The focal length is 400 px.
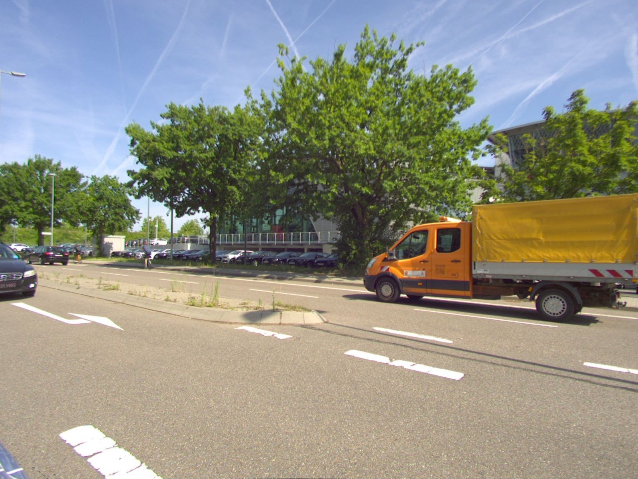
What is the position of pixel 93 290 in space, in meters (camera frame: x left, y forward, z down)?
(6.17, 10.54, 1.36)

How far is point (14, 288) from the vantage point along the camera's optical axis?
10.1 meters

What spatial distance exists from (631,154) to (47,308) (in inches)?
725

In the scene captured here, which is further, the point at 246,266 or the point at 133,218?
the point at 133,218

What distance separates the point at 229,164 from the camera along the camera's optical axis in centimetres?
2481

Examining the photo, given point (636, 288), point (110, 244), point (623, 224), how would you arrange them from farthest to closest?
1. point (110, 244)
2. point (636, 288)
3. point (623, 224)

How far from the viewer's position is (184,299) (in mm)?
9007

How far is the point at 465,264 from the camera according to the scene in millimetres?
9744

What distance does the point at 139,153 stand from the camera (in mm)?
25351

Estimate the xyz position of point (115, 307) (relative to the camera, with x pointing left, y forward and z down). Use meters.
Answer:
(4.60, 8.74, 1.50)

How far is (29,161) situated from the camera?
55186mm

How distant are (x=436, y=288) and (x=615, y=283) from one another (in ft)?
11.7

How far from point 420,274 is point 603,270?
3770mm

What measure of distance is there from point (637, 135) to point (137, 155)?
26726mm

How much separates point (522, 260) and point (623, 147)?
747 centimetres

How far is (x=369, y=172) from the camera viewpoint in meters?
21.2

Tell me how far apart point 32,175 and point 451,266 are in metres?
61.1

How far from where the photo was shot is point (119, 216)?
140 feet

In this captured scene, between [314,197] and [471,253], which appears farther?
[314,197]

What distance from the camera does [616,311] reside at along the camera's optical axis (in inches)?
314

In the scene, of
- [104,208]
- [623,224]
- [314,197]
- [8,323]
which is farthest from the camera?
[104,208]

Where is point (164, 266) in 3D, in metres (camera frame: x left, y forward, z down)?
(12.26, 30.77, 2.10)

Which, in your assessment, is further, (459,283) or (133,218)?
(133,218)
